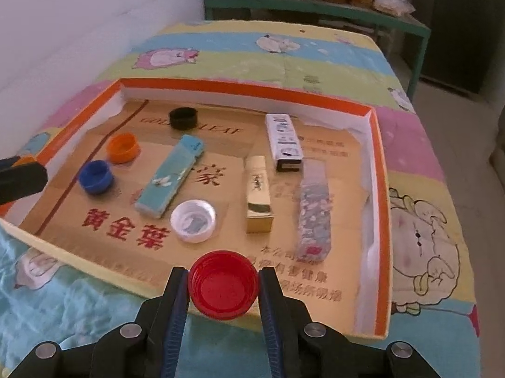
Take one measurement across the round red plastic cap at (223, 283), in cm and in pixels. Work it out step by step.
Real span ≈ 3.0 cm
Edge pixels: (223, 250), (223, 320)
Apparent span = 320 - 250 = 70 px
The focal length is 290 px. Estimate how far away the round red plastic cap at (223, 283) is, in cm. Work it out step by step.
Depth = focal length * real span / apparent span = 290 * 3.0 / 70 = 12.4 cm
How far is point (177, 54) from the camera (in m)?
0.452
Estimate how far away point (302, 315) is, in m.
0.085
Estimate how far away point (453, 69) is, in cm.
137.9
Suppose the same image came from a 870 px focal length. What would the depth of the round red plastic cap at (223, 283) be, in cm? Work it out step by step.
Depth = focal length * real span / apparent span = 870 * 3.0 / 70 = 37.3 cm
